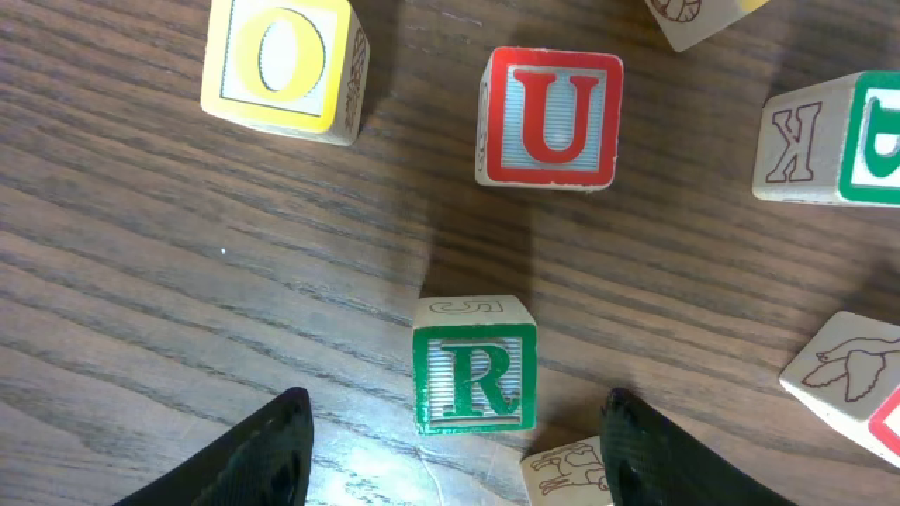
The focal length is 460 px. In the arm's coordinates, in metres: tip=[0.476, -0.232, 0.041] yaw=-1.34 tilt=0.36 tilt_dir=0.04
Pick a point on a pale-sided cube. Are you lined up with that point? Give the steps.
Pale-sided cube: pixel (551, 90)
Where the gripper would land: (445, 388)
Error right in the picture: about 0.022 m
Error up in the picture: about 0.069 m
Picture right, in the arm's axes = (cos(yaw), sin(yaw)) = (cos(-1.34), sin(-1.34)) = (0.229, -0.973)
Picture up, in the arm's axes = (-sin(yaw), cos(yaw)) = (0.973, 0.229)
Move = error right * picture right + error up * picture up = 0.022 * (0.229, -0.973) + 0.069 * (0.973, 0.229) = (0.072, -0.006) m
New position = tip + move = (0.476, -0.232) + (0.072, -0.006) = (0.548, -0.238) m
Distance to move = sqrt(0.072^2 + (-0.006)^2) = 0.072 m
Lined up (within 0.02 m)? 0.072 >= 0.02, so no
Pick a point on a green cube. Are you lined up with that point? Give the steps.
Green cube: pixel (473, 331)
Where the gripper would land: (445, 388)
Error right in the picture: about 0.006 m
Error up in the picture: about 0.014 m
Picture right, in the arm's axes = (cos(yaw), sin(yaw)) = (cos(-1.34), sin(-1.34)) = (0.229, -0.973)
Picture up, in the arm's axes = (-sin(yaw), cos(yaw)) = (0.973, 0.229)
Move = error right * picture right + error up * picture up = 0.006 * (0.229, -0.973) + 0.014 * (0.973, 0.229) = (0.015, -0.003) m
New position = tip + move = (0.476, -0.232) + (0.015, -0.003) = (0.491, -0.235) m
Distance to move = sqrt(0.015^2 + (-0.003)^2) = 0.015 m
Lined up (within 0.02 m)? 0.015 < 0.02, so yes
